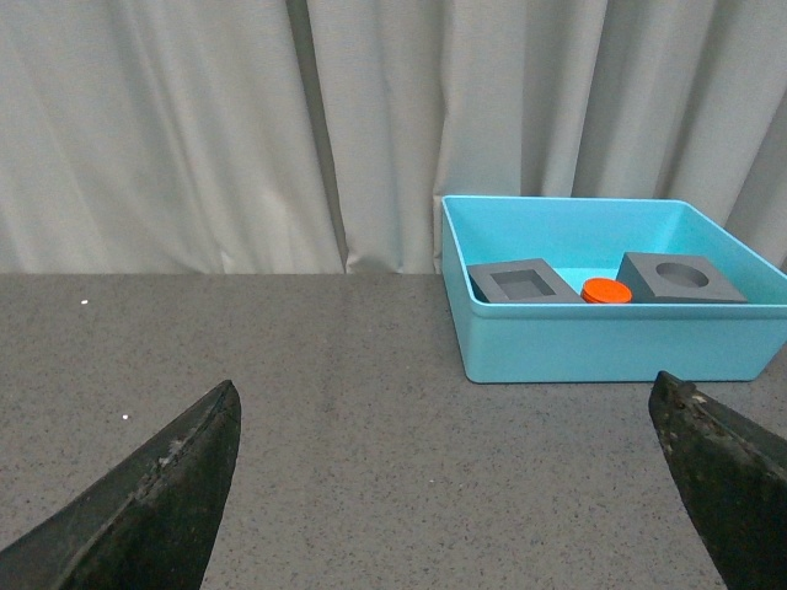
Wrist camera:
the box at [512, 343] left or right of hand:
Right.
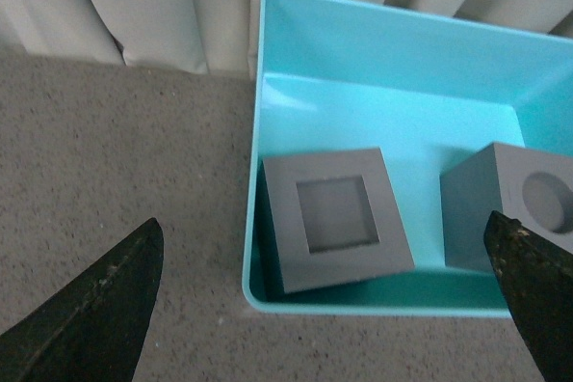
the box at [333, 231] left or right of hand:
Right.
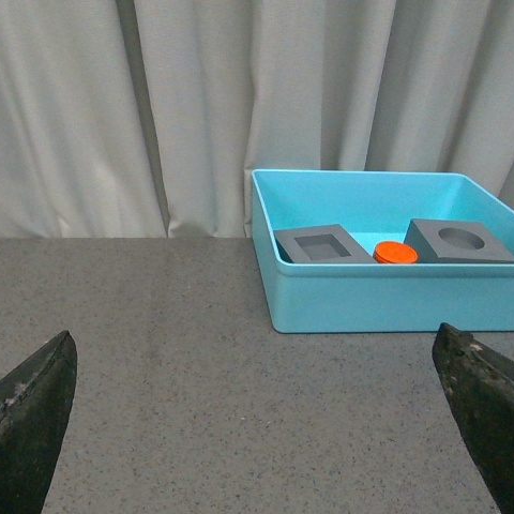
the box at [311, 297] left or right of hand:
Right.
